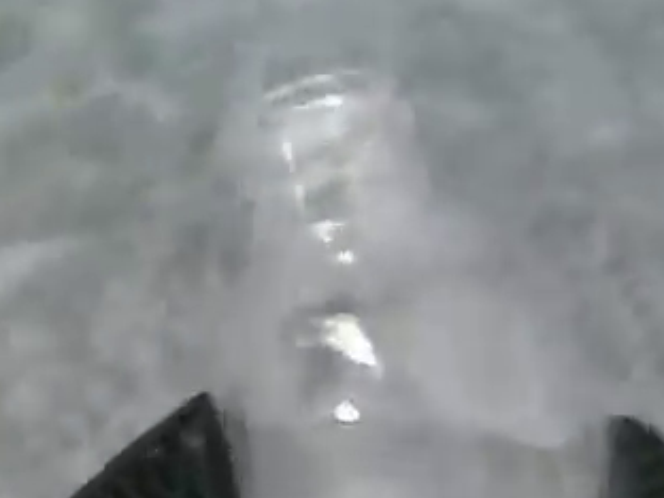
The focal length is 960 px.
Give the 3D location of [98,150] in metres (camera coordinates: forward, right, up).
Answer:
(0.122, -0.029, 0.012)

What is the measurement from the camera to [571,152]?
126mm

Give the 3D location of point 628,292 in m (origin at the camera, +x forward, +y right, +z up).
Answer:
(0.134, 0.042, -0.006)

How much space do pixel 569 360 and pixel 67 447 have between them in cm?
7.3

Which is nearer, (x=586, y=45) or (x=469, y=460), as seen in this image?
(x=586, y=45)

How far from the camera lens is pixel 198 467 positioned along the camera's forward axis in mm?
116

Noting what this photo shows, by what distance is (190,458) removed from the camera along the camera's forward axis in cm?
11.7

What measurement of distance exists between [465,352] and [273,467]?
33mm

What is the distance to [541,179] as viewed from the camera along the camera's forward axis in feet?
0.417

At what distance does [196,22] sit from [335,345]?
4.7cm

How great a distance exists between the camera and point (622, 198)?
0.422ft

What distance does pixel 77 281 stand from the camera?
12.8cm

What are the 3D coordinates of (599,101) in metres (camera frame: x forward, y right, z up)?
(0.124, 0.035, 0.019)

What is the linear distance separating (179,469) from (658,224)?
0.072 metres

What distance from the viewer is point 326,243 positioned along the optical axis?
0.422ft

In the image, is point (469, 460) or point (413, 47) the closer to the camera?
point (413, 47)

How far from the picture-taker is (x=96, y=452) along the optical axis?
0.137 m

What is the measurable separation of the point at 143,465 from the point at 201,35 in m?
0.052

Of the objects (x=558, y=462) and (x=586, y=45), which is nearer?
(x=586, y=45)

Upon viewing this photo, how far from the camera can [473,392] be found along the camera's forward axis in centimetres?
13.8
